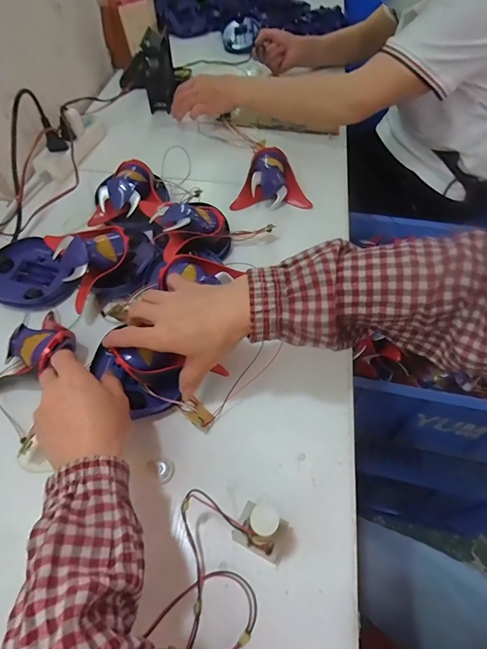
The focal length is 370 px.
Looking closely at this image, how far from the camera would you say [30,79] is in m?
0.624

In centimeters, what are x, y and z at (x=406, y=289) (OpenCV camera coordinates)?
(12.7, -2.7, 29.2)

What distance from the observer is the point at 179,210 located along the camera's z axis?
1.613ft

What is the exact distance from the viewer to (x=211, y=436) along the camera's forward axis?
15.52 inches

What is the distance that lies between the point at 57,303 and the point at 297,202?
0.391 m

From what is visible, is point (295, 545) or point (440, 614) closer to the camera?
point (295, 545)

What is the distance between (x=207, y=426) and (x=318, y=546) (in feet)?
0.501

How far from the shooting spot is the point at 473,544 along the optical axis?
94.9 centimetres

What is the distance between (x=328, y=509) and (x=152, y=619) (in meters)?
0.175

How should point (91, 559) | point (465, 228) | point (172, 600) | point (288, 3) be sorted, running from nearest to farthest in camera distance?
point (91, 559) < point (172, 600) < point (465, 228) < point (288, 3)

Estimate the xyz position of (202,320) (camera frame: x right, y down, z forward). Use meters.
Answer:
(-0.036, -0.004, 0.322)

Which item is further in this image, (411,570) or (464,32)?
(464,32)

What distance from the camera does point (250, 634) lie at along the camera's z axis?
0.991 ft

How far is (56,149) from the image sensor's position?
64.1 cm

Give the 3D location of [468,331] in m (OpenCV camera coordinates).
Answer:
(0.178, 0.005, 0.295)

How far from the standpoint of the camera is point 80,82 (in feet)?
2.416

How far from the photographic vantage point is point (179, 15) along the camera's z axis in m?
0.974

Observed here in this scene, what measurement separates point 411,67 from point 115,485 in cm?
68.1

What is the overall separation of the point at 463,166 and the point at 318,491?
0.748 meters

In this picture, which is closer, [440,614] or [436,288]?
[436,288]

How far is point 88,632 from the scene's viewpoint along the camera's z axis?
18.7cm

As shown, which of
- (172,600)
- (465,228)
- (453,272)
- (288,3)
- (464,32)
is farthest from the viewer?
(288,3)

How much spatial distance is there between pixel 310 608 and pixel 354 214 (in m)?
0.688
